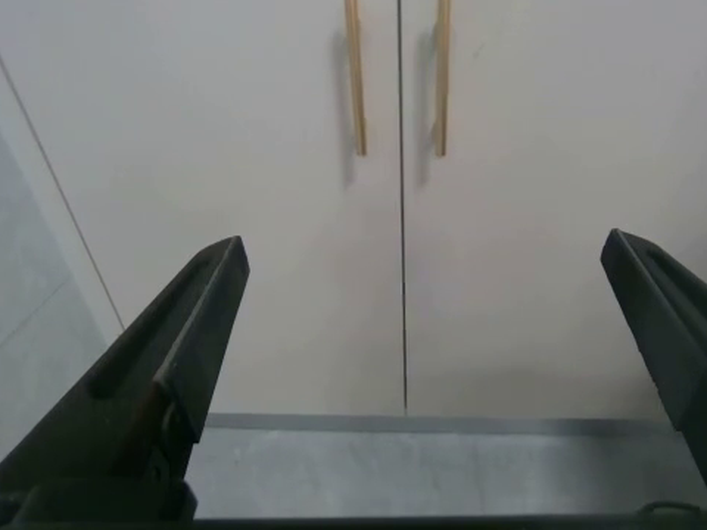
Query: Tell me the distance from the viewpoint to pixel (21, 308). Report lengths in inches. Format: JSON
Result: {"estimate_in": 22.1}
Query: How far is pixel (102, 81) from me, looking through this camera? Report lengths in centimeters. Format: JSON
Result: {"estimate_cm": 48.8}
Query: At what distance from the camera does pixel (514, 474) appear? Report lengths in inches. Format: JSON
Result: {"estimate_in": 29.1}
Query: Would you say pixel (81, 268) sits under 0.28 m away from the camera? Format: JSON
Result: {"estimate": false}
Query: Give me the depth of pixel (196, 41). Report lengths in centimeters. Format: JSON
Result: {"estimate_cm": 45.5}
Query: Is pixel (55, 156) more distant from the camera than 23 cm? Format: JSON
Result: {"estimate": true}
